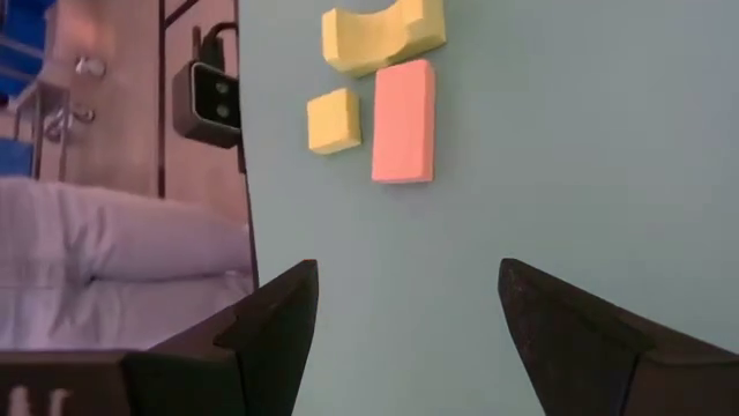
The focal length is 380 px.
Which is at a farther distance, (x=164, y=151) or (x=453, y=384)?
(x=164, y=151)

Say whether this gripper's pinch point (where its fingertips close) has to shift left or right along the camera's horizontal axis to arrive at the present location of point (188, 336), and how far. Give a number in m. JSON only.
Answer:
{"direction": "left", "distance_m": 0.041}

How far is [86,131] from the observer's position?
7.478 feet

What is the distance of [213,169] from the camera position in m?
1.510

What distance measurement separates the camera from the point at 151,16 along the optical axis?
6.432ft

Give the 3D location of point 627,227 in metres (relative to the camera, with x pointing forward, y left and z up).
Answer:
(0.145, -0.100, -0.007)

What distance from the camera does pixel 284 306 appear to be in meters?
0.074

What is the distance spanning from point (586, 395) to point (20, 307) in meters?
0.648

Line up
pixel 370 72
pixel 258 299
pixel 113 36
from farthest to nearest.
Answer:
pixel 113 36
pixel 370 72
pixel 258 299

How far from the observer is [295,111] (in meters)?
0.253

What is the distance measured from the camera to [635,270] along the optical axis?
142mm

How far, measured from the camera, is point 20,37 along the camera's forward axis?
7.450 feet

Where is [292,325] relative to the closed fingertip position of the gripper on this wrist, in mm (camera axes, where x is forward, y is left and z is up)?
(-30, 27, -6)

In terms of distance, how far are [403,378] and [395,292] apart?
0.140 feet

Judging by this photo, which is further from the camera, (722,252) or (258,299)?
(722,252)

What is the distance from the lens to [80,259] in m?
0.527

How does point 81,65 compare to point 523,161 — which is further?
point 81,65

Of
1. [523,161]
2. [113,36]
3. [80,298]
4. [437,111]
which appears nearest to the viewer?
[523,161]

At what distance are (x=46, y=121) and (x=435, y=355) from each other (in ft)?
10.513

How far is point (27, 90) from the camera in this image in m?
2.421

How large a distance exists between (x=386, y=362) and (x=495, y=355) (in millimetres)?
58

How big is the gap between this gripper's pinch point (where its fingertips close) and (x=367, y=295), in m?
0.102

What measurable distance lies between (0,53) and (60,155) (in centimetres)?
63.9

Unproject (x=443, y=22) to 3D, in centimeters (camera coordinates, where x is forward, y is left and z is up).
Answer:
(19.5, -3.8, 9.8)

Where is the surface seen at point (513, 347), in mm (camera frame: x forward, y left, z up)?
(163, -62, -60)

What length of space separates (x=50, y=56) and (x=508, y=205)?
319.6 centimetres

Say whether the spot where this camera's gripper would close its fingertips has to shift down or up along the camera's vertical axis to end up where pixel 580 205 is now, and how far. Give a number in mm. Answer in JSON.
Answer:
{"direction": "up", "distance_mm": 20}
